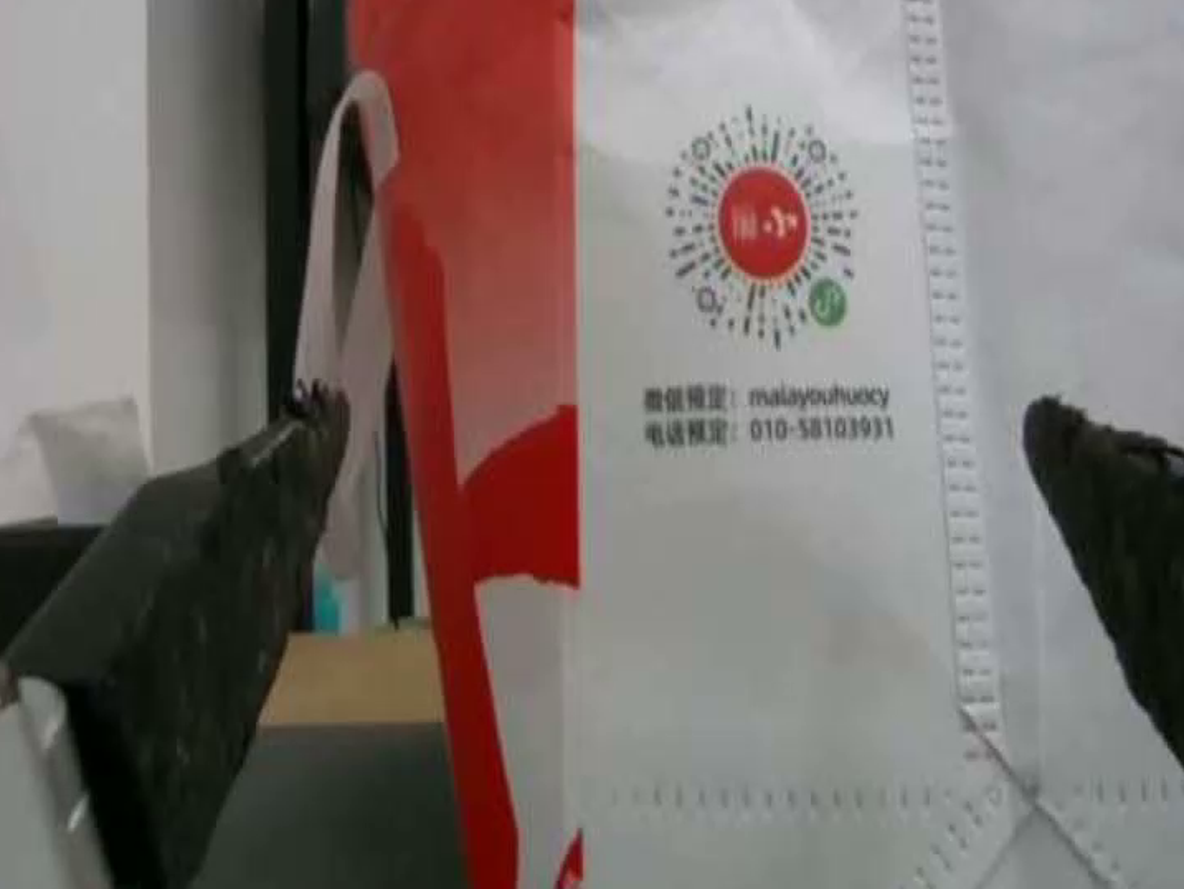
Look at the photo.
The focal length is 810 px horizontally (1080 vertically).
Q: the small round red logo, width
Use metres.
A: 0.021 m
